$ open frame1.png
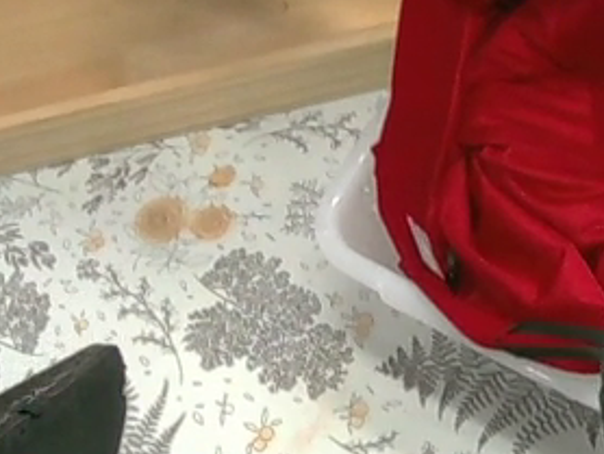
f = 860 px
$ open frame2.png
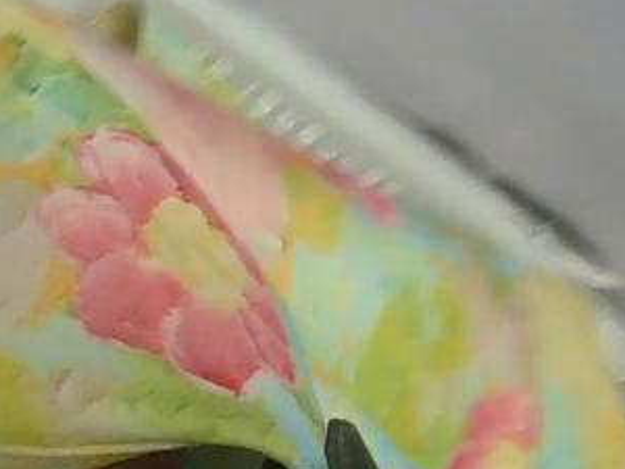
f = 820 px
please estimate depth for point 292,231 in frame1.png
Around 23.8 inches

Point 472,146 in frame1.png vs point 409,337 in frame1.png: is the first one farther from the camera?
No

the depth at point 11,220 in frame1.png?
Around 26.6 inches

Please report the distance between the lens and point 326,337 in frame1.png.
Around 22.0 inches

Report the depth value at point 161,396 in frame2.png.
Around 4.4 inches

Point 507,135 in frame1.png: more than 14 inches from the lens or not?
Yes

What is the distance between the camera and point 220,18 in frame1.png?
Around 28.2 inches

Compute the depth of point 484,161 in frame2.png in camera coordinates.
Around 21.0 inches

